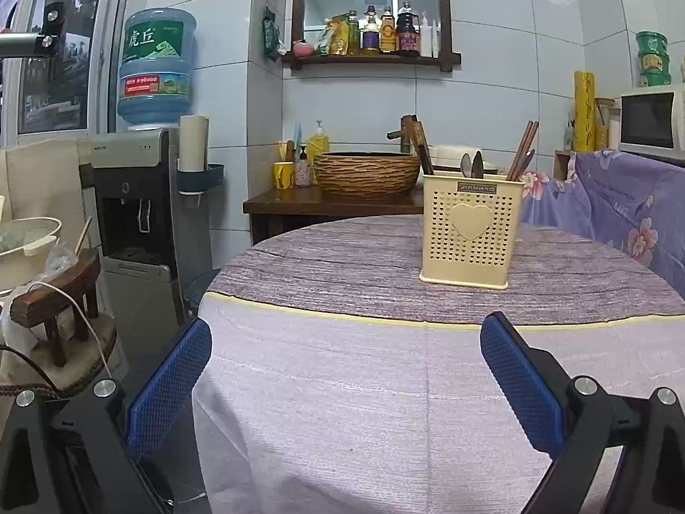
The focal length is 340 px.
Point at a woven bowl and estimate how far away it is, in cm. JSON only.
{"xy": [371, 174], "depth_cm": 103.6}
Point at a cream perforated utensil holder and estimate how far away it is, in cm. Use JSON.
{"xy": [470, 216], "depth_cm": 42.6}
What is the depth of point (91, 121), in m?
0.876
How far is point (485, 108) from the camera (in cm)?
134.0
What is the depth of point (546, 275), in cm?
46.8
